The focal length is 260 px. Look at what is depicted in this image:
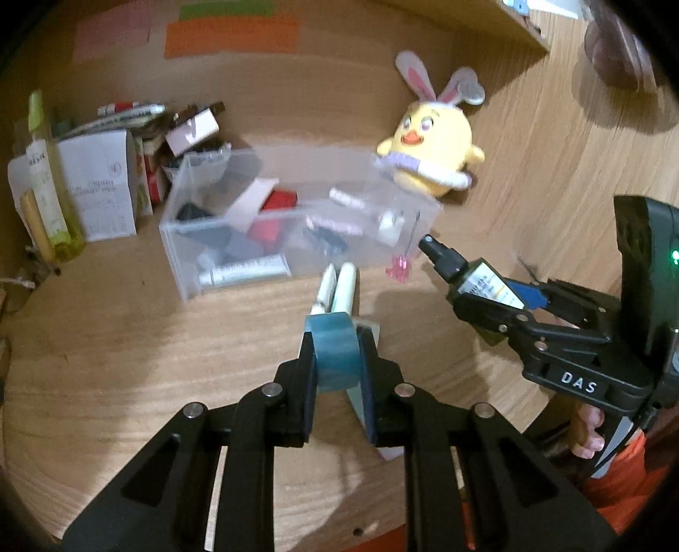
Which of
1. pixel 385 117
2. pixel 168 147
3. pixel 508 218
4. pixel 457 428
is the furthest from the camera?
pixel 385 117

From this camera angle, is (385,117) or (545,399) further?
(385,117)

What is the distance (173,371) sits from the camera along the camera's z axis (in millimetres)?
155

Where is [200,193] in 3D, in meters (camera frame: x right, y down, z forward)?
(-0.178, -0.105, 0.289)

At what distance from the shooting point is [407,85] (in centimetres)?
39.3

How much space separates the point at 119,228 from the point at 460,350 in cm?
40.7

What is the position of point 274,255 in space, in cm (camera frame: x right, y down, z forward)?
(-5.6, -1.7, 21.7)

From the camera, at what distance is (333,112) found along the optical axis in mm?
396

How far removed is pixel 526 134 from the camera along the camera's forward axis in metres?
0.296

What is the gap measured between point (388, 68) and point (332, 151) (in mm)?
236

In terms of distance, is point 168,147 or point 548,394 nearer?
point 548,394

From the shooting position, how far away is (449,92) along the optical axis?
35.8 centimetres

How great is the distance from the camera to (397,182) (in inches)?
12.19

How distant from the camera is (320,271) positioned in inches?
10.00

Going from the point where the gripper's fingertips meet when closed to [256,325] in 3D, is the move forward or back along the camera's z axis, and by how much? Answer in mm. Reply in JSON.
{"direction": "forward", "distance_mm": 71}

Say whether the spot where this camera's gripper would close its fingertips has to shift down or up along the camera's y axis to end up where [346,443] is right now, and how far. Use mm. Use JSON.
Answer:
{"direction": "down", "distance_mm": 74}

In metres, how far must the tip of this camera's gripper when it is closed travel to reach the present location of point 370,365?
0.043

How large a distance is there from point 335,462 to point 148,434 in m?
0.128

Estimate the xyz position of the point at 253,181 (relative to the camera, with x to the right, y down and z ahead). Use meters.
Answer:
(-0.111, -0.121, 0.309)

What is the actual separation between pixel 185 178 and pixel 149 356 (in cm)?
17.9

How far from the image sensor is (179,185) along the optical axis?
19.4cm

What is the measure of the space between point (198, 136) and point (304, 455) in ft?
1.215

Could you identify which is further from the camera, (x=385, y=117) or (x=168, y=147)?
(x=385, y=117)

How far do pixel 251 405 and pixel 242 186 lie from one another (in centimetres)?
30.2

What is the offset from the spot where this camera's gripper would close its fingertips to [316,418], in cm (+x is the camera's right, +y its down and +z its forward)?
(-1.6, 6.0, 2.5)

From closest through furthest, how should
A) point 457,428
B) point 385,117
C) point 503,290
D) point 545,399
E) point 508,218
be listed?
point 457,428, point 503,290, point 545,399, point 508,218, point 385,117

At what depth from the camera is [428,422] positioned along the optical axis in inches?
2.34
